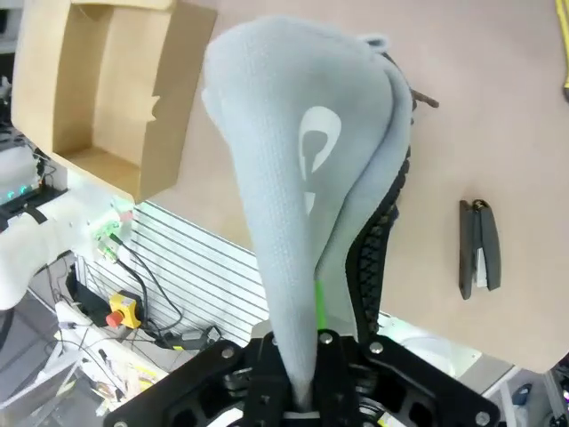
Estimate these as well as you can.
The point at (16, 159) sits 1563 millimetres from the camera.
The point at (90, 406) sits 951 millimetres from the camera.
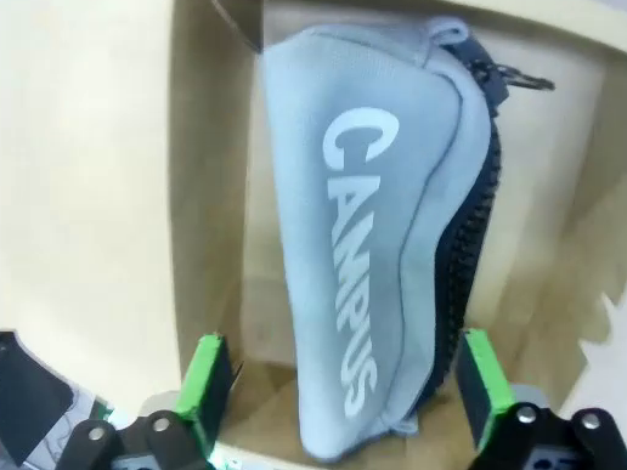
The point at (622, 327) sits 232 millimetres from the camera.
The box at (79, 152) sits 172 millimetres from the camera.
